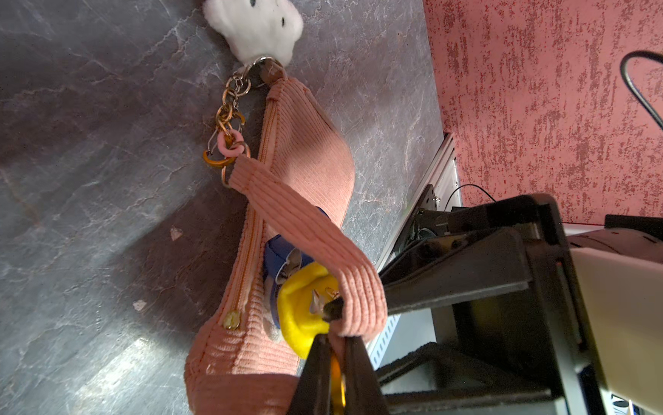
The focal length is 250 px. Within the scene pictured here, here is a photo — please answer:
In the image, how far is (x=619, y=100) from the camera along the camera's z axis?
478 mm

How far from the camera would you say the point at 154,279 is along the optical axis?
182mm

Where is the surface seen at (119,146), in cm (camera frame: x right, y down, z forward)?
(-13.4, -3.6, 16.3)

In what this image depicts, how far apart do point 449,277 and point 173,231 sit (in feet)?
0.606

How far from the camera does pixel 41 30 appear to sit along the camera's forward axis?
13.6 centimetres

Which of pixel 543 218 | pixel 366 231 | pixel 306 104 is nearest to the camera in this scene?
pixel 543 218

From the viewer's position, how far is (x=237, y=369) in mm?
146

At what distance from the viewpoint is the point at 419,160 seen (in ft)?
1.753

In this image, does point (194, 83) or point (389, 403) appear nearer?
point (389, 403)

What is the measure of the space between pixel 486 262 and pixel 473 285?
10 mm

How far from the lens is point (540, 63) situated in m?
0.509

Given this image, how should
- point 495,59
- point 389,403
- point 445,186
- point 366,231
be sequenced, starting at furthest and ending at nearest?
point 445,186 > point 495,59 > point 366,231 > point 389,403

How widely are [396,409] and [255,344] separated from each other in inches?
3.82

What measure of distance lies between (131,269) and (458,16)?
0.695m

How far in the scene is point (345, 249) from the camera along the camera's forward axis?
10.7 centimetres

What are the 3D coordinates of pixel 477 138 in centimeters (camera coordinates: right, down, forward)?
(38.8, -17.2, 66.1)

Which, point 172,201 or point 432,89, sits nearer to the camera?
point 172,201

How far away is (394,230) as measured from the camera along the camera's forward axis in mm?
459

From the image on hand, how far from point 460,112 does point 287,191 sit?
0.669m

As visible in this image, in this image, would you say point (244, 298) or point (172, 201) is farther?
point (172, 201)

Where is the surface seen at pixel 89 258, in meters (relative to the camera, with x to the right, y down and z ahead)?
(-0.145, 0.028, 0.156)

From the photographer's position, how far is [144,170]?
0.571 feet
